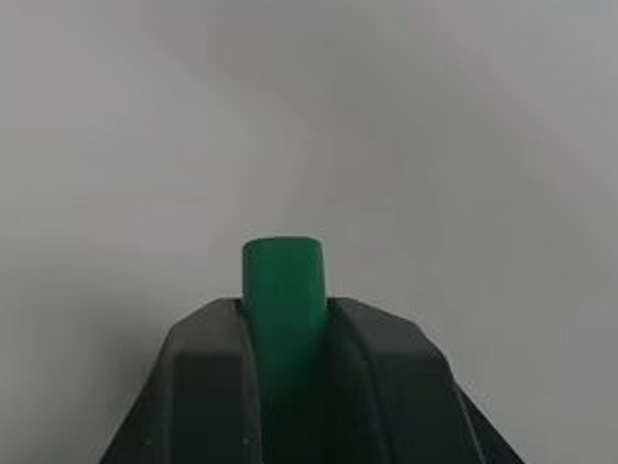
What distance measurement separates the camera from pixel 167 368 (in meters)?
0.074

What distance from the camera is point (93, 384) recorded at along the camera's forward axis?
0.354 feet

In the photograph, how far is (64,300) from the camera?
11.5 centimetres

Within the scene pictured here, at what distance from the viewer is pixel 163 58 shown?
14.5 centimetres

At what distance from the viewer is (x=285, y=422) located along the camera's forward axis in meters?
0.086

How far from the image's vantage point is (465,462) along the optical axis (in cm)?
6.7

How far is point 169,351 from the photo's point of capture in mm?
77

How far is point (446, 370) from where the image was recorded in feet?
0.248

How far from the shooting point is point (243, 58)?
0.147m

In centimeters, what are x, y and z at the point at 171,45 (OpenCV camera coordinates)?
(-2.4, -3.3, 14.7)
